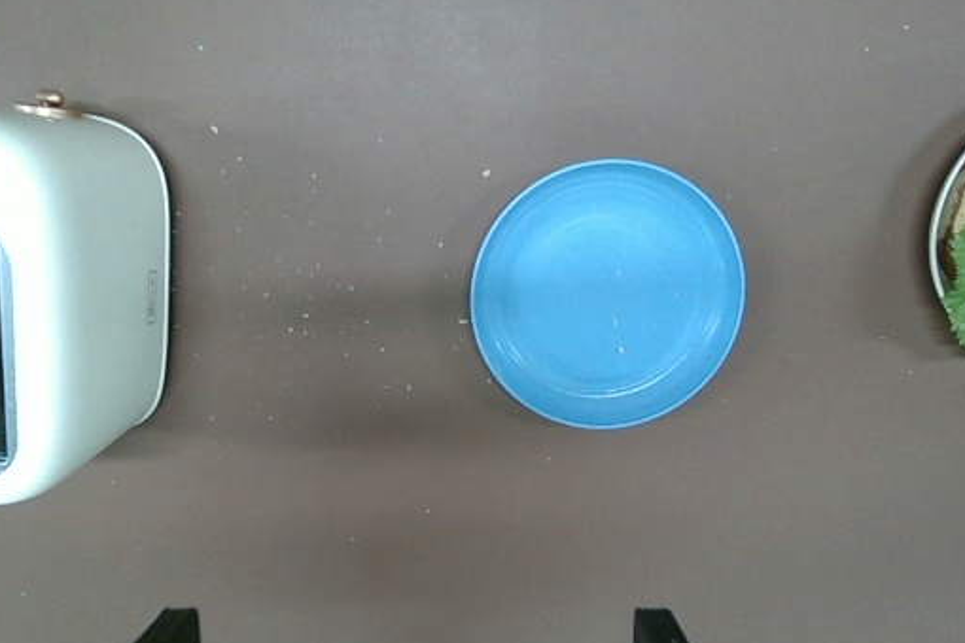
- Could a parallel gripper set to 40 cm close around the blue plate?
- yes
- The toaster near 12,229 is how far from the blue plate near 608,277? Roughly is fine. Reply in plain English.
- The estimated distance from the toaster near 12,229 to the blue plate near 608,277 is 38 cm.
- What's the distance from my viewpoint to the toaster? Roughly is fine. Reply in plain English.
- From where the picture was taken, the toaster is about 38 cm away.
